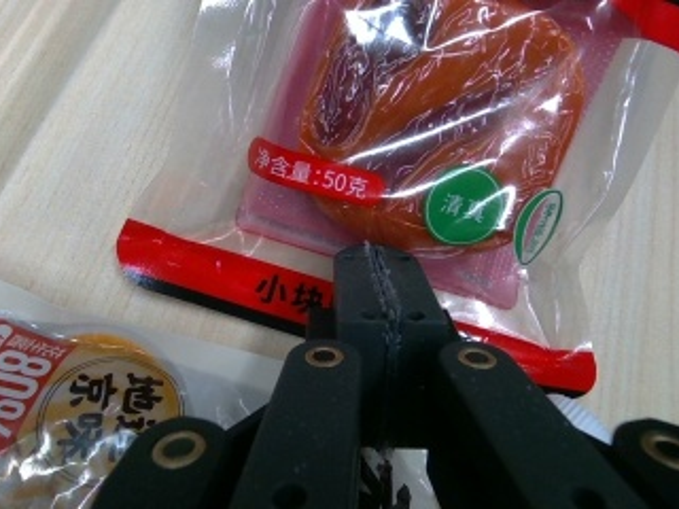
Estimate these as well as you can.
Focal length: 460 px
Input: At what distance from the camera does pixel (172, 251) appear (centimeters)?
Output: Measured from the camera, pixel (172, 251) is 10.3 cm away.
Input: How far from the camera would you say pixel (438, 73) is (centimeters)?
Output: The estimated depth of pixel (438, 73) from the camera is 10.0 cm.
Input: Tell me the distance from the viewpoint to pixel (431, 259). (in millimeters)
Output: Along the camera's viewing axis, pixel (431, 259) is 96 mm out.
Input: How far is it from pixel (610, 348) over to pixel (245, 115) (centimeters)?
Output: The vector from pixel (610, 348) to pixel (245, 115) has a length of 11.4 cm.
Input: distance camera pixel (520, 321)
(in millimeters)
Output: The distance from the camera to pixel (520, 321) is 109 mm.
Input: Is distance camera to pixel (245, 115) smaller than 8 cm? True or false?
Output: False.
